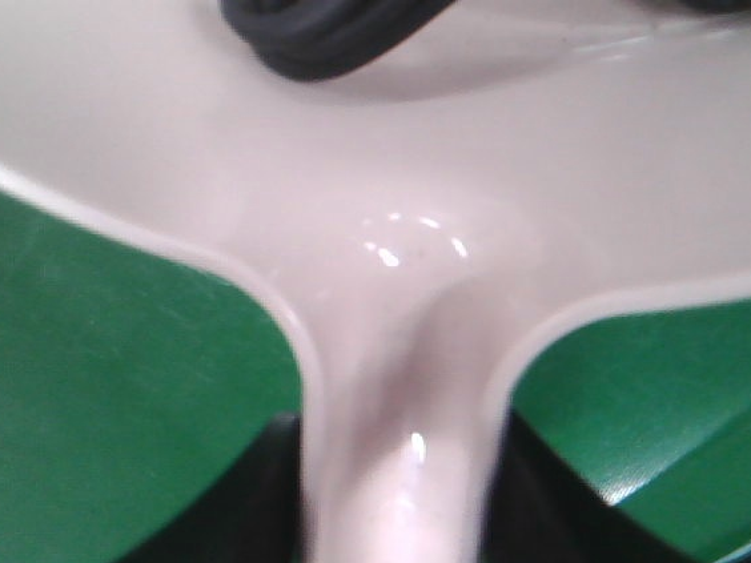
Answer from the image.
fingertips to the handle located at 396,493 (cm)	1.5
